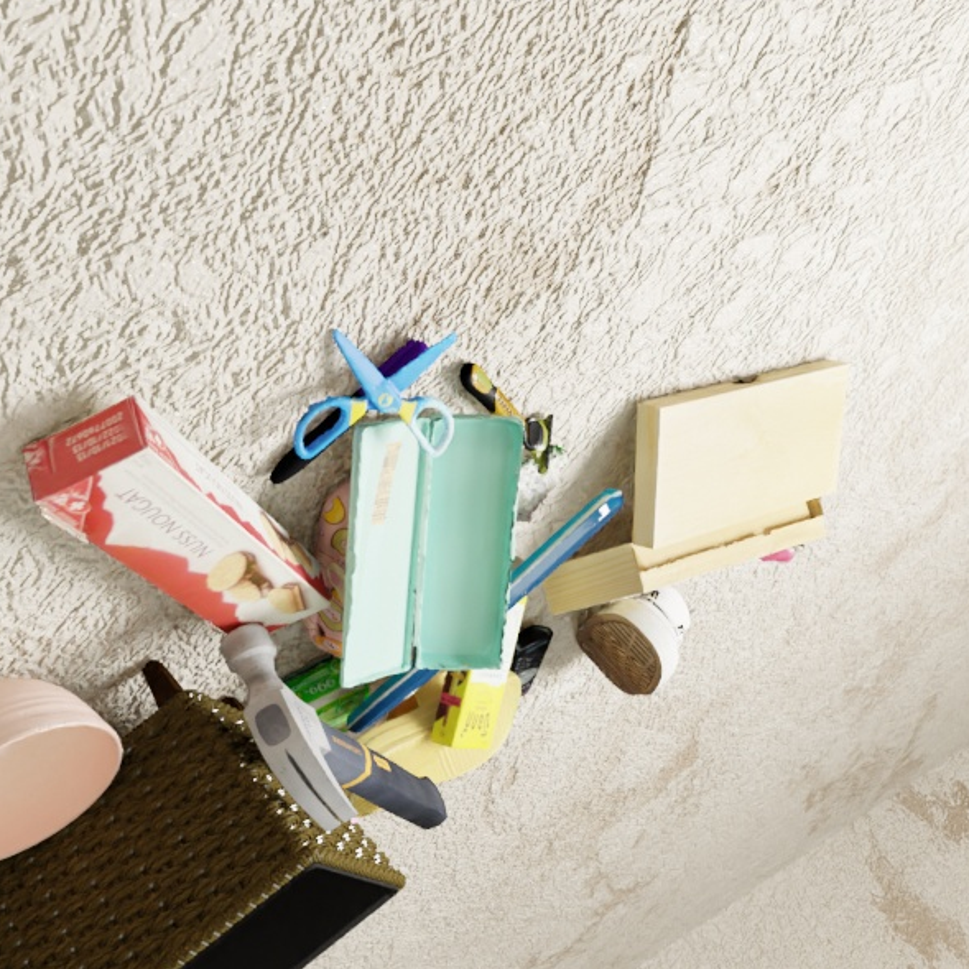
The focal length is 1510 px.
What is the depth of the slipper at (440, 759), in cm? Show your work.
Edges: (350, 795), (511, 727)
True span across the view ≈ 15.5 cm
Apparent span = √((511 − 350)² + (795 − 727)²) = 175 px
Depth = focal length × true span ÷ apparent span = 1510 × 15.5 ÷ 175 = 133.7 cm
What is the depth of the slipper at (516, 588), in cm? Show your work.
Edges: (348, 731), (623, 493)
True span across the view ≈ 28.5 cm
Apparent span = √((623 − 348)² + (731 − 493)²) = 364 px
Depth = focal length × true span ÷ apparent span = 1510 × 28.5 ÷ 364 = 118.2 cm
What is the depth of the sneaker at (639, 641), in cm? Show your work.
Edges: (575, 630), (686, 630)
True span across the view ≈ 10.5 cm
Apparent span = 686 − 575 = 111 px
Depth = focal length × true span ÷ apparent span = 1510 × 10.5 ÷ 111 = 142.8 cm
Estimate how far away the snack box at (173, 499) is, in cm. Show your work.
Edges: (61, 429), (286, 625)
True span across the view ≈ 18.5 cm
Apparent span = √((286 − 61)² + (625 − 429)²) = 298 px
Depth = focal length × true span ÷ apparent span = 1510 × 18.5 ÷ 298 = 93.7 cm
